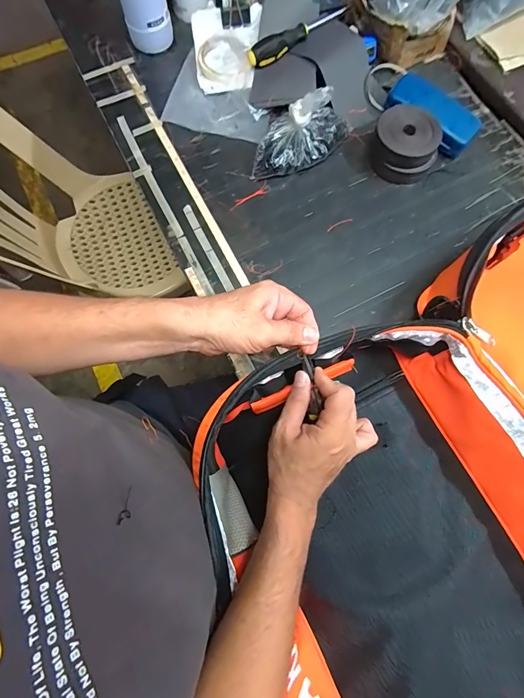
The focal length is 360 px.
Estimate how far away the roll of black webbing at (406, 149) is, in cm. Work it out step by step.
Opposite edges: (406, 104), (406, 184)
True size: about 12.5 cm
Apparent size = 184 - 104 = 80 px
Distance from the camera = focal length * true size / apparent size = 360 * 12.5 / 80 = 56.2 cm
